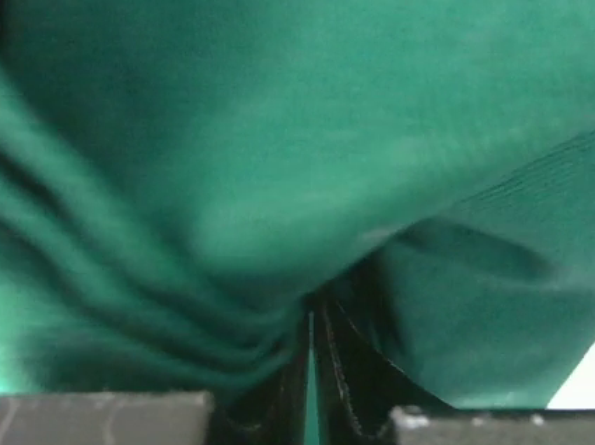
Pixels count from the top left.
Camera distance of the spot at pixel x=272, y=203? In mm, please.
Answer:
80 millimeters
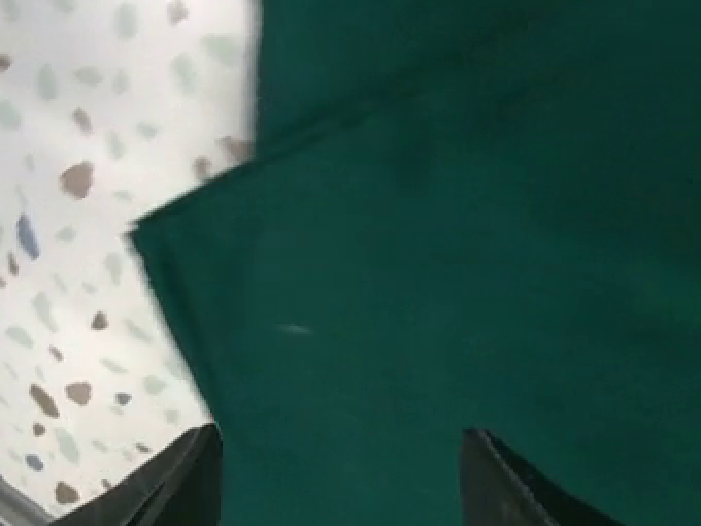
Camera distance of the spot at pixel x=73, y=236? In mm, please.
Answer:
345 millimeters
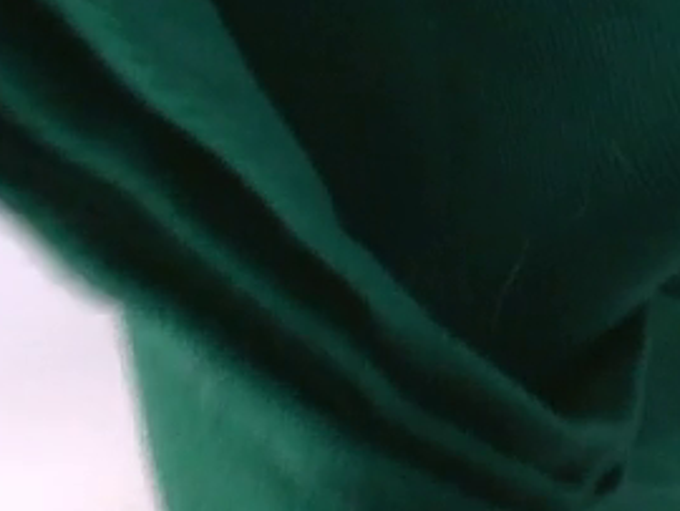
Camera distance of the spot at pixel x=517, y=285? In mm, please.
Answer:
101 millimeters
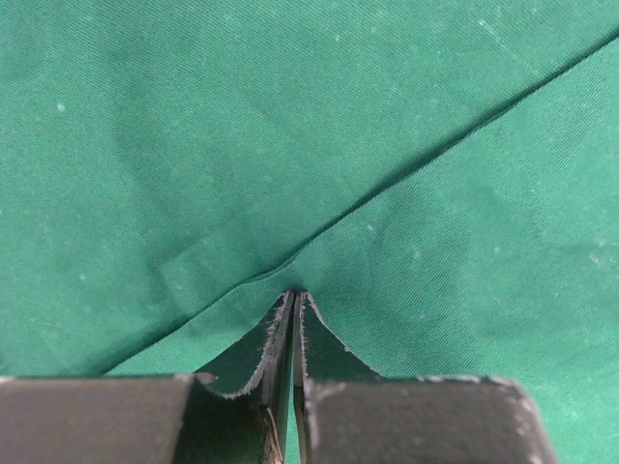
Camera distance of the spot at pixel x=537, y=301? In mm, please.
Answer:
140 millimeters
